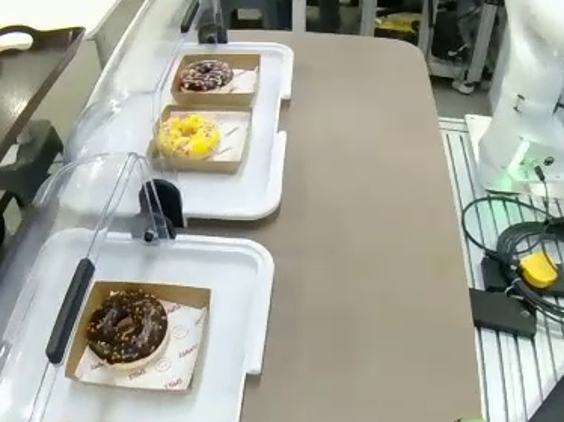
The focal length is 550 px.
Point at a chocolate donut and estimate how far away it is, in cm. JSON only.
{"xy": [128, 324], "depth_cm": 59.7}
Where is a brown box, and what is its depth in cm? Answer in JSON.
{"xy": [243, 61], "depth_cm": 93.2}
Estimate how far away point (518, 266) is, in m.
0.832
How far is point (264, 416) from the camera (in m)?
0.562
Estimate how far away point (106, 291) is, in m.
0.629
